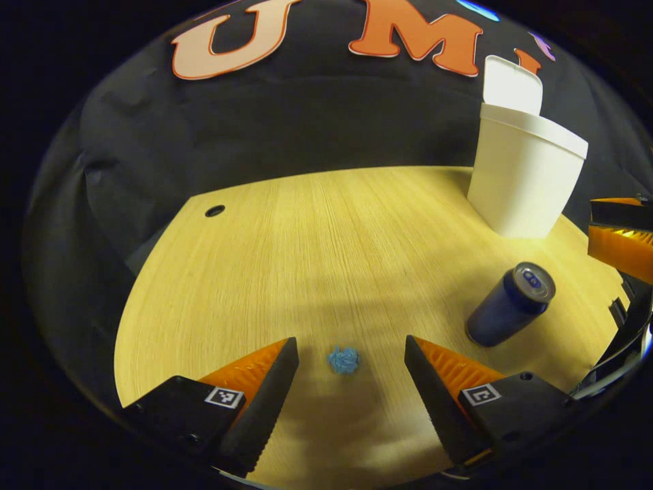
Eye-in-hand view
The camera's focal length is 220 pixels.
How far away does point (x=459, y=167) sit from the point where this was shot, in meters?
approximately 0.523 m

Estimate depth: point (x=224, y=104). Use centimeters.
approximately 33.6 cm

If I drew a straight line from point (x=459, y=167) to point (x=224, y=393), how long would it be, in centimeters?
approximately 71.8 cm

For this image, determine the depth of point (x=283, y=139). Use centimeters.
approximately 42.8 cm

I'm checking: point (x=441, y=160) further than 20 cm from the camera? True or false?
true

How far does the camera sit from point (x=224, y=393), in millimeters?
approximately 67 mm

